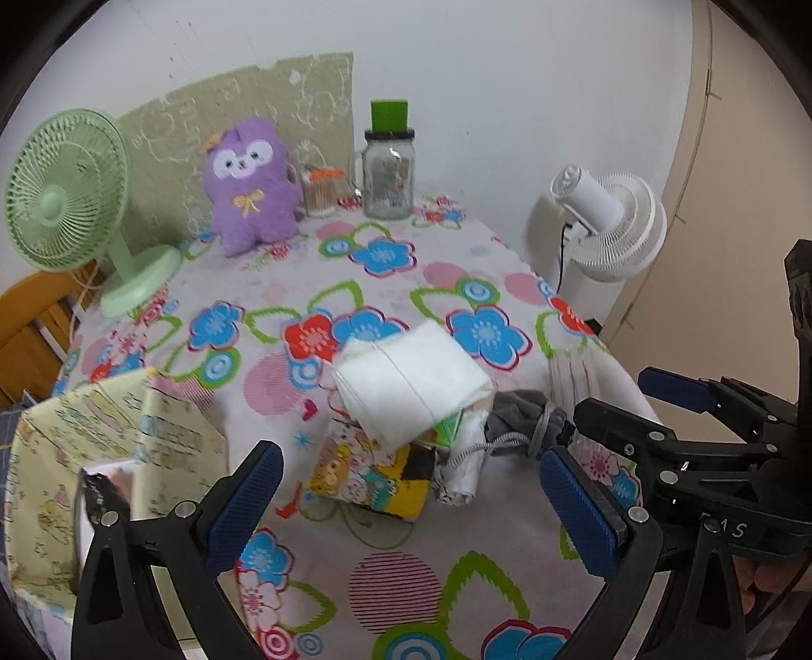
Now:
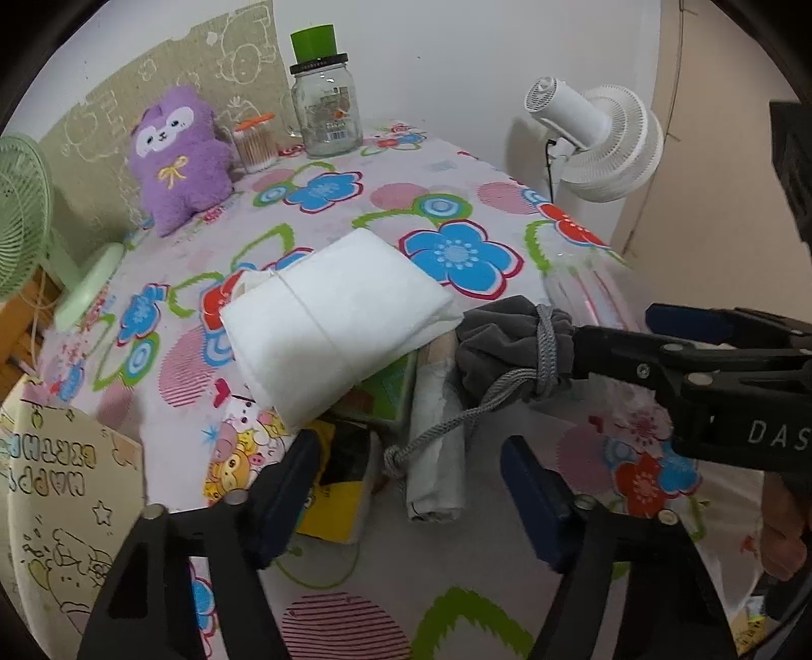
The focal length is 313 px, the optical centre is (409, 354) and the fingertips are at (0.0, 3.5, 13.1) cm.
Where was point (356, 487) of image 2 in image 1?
[425, 483]
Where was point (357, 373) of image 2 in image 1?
[434, 417]
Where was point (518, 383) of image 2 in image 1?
[517, 442]
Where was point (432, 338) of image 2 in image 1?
[476, 400]
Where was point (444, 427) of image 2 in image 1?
[472, 449]
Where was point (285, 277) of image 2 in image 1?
[387, 351]
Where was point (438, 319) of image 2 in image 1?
[481, 390]
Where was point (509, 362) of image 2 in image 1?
[514, 429]
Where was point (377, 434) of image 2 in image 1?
[438, 454]
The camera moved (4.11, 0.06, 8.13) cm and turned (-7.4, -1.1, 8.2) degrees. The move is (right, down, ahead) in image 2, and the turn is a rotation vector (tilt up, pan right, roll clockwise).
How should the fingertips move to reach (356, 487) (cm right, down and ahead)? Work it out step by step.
In image 1: (425, 483)
Lens distortion: too large to triangulate
Depth by eye ≈ 10.6 cm
Right of the camera ≈ -1.9 cm
Down from the camera ≈ 4.8 cm
From the fingertips = (right, down, depth) − fingertips = (-1.9, 4.8, 10.6) − (0.0, 3.5, 13.1) = (-1.9, 1.3, -2.5) cm
Between the fingers? maybe
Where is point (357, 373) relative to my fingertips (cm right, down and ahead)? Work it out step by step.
In image 1: (434, 417)
Lens distortion: small
With the camera's turn undone = (434, 417) rotated by (7.4, 1.1, -8.2) degrees = (445, 371)
Shift in x = 445 − 357 = 88 px
Pixels from centre = 445 − 409 = 36 px
Depth = (focal length × move right − pixels from centre × move ahead) / shift = (313 × 4.11 − 36 × 8.13) / 88 = (1286.43 − 292.68) / 88 = 993.75 / 88 = 11.3 cm
Right of the camera = (x − centre x) × depth / focal length = (357 − 409) × 11.3 / 313 = -1.9 cm
Down from the camera = (y − centre y) × depth / focal length = (373 − 354) × 11.3 / 313 = 0.7 cm
From the fingertips = (right, down, depth) − fingertips = (-1.9, 0.7, 11.3) − (0.0, 3.5, 13.1) = (-1.9, -2.8, -1.8) cm
Between the fingers? no
